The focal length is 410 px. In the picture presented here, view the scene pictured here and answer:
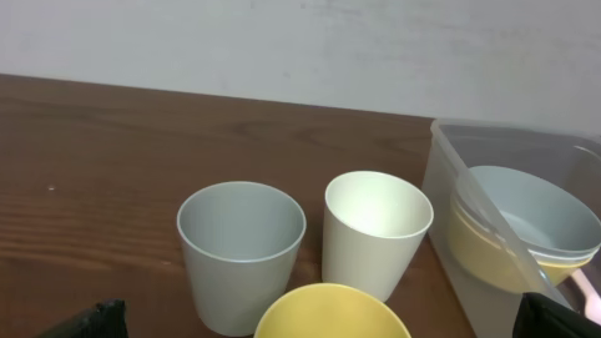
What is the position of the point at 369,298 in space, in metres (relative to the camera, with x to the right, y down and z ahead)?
(0.036, 0.067, 0.208)

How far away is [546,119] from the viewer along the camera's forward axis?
0.620m

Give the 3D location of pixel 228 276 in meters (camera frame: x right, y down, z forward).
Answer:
(-0.040, 0.060, 0.229)

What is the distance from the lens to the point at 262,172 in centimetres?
44.8

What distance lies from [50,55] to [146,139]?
0.223 meters

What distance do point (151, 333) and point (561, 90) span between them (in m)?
0.633

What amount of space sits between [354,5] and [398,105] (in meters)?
0.161

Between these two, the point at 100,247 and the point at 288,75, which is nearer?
the point at 100,247

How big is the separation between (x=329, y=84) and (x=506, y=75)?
260 mm

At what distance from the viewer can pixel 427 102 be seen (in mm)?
606

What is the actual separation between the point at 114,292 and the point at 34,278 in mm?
60

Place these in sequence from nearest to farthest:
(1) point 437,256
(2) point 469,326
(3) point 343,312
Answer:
(3) point 343,312, (2) point 469,326, (1) point 437,256

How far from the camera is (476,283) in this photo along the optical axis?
0.299 meters

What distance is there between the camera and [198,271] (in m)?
0.237

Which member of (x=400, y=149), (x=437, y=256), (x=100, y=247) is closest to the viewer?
(x=100, y=247)

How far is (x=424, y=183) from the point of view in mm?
391

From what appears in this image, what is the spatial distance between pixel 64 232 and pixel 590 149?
0.482 m

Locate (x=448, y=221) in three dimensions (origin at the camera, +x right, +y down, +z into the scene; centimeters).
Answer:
(12.6, 4.5, 34.1)

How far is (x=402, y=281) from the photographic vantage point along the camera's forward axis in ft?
1.097

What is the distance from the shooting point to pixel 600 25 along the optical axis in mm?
543

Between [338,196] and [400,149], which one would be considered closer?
[338,196]

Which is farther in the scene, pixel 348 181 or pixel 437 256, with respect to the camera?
pixel 437 256

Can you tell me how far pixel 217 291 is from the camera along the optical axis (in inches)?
9.46
